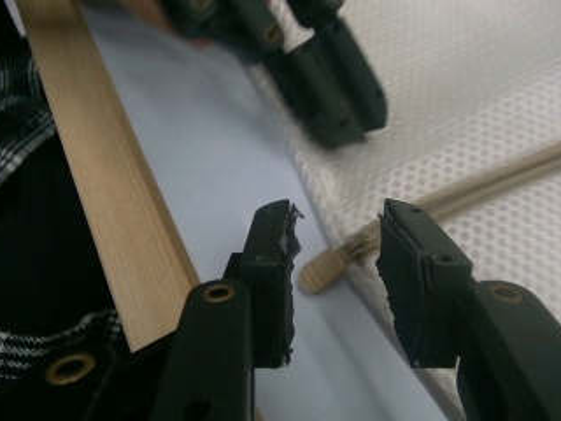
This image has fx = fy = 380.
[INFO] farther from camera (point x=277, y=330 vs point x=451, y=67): Point x=451, y=67.
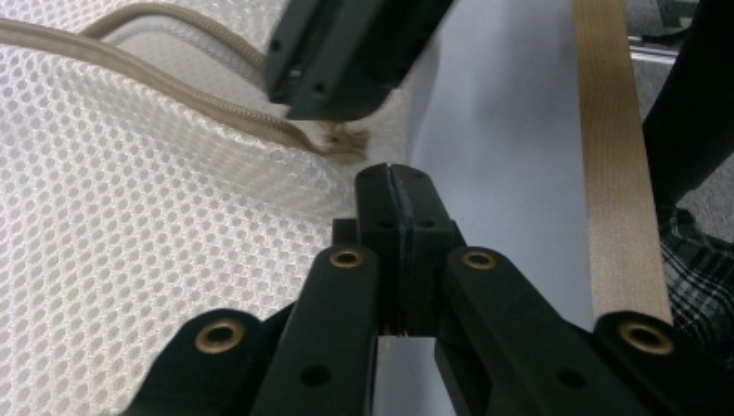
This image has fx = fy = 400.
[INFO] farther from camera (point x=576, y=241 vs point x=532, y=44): Point x=532, y=44.
